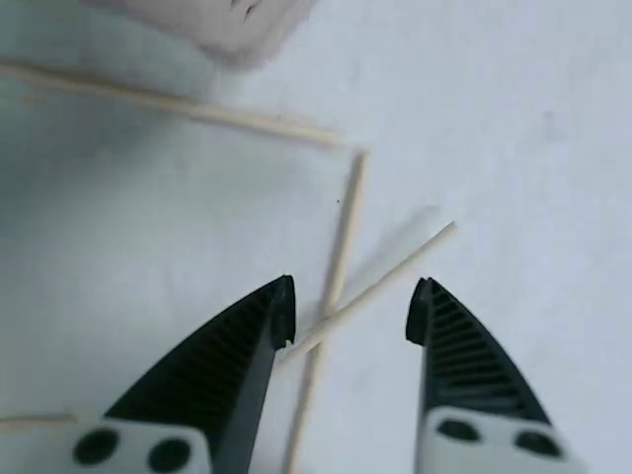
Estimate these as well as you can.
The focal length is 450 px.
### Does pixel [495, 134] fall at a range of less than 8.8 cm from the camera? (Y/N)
N

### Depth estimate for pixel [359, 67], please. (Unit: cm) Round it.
17 cm

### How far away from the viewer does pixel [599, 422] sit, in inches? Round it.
8 in

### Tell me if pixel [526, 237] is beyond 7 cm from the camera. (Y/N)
Y

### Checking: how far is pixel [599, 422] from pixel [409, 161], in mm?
145 mm

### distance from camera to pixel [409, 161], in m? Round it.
0.18 m

